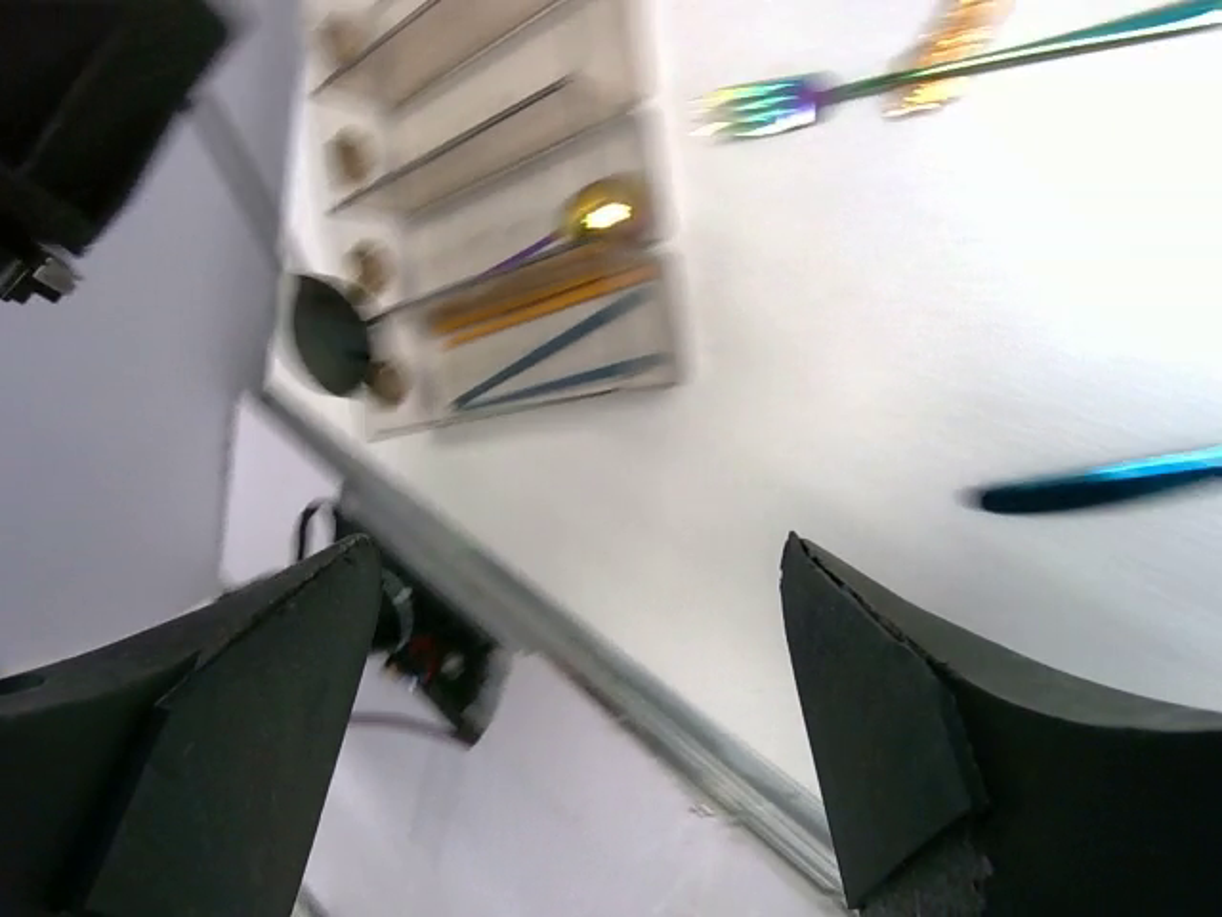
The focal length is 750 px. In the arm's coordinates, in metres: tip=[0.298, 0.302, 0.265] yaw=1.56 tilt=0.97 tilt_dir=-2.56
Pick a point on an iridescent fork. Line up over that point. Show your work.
Iridescent fork: at (770, 106)
Spot straight below the gripper: (939, 452)
Error right in the picture ~ -0.088 m
Error up in the picture ~ 0.167 m
Picture right, in the arm's axes = (cos(yaw), sin(yaw)) = (cos(1.56), sin(1.56)) = (0.011, 1.000)
Picture up, in the arm's axes = (-sin(yaw), cos(yaw)) = (-1.000, 0.011)
Move = error right * picture right + error up * picture up = -0.088 * (0.011, 1.000) + 0.167 * (-1.000, 0.011) = (-0.168, -0.086) m
Goal = tip + move = (0.298, 0.302) + (-0.168, -0.086) = (0.130, 0.216) m
Length of the move = sqrt((-0.168)**2 + (-0.086)**2) = 0.189 m
Lined up already (within 0.02 m)? 0.189 >= 0.02, so no
